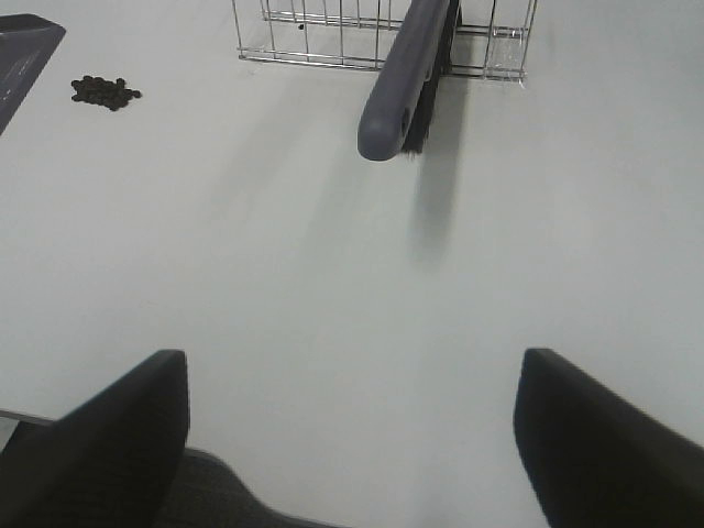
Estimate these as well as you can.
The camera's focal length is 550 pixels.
shift to point the fingers at the brush handle @ (387,116)	right 25 millimetres / up 28 millimetres
gripper advance to level with the brush handle @ (387,116)	225 millimetres
